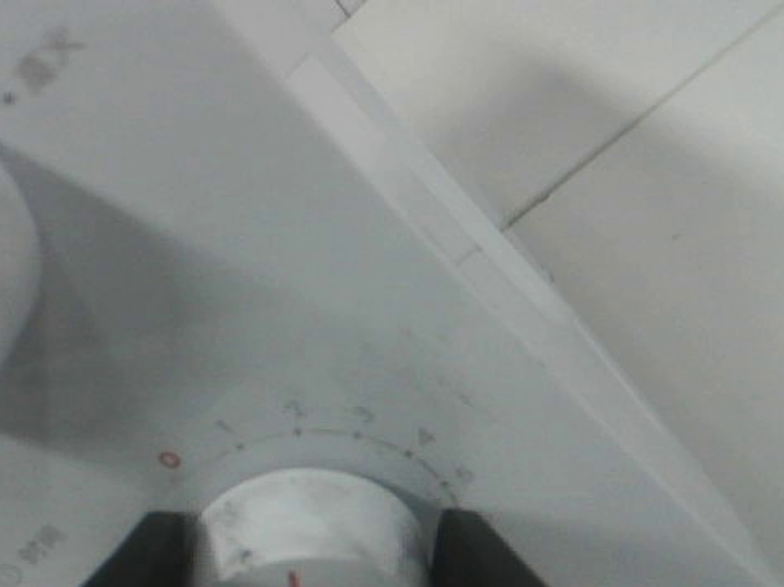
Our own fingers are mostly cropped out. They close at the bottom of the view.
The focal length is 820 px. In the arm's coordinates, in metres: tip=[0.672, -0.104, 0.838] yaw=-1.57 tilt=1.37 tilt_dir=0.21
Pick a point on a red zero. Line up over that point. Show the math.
Red zero: at (168, 458)
Where the gripper would land: (306, 576)
Gap right in the image ≈ 0.000 m
Gap up in the image ≈ 0.006 m
Image right, in the arm's axes = (cos(yaw), sin(yaw)) = (cos(-1.57), sin(-1.57)) = (0.001, -1.000)
Image up, in the arm's axes = (-sin(yaw), cos(yaw)) = (1.000, 0.001)
Move = gap right × image right + gap up × image up = 0.000 × (0.001, -1.000) + 0.006 × (1.000, 0.001) = (0.006, 0.000) m
Goal = tip + move = (0.672, -0.104) + (0.006, 0.000) = (0.678, -0.104) m
Distance to move = √(0.006² + 0.000²) = 0.006 m
Lined up already (within 0.02 m)? 0.006 < 0.02, so yes
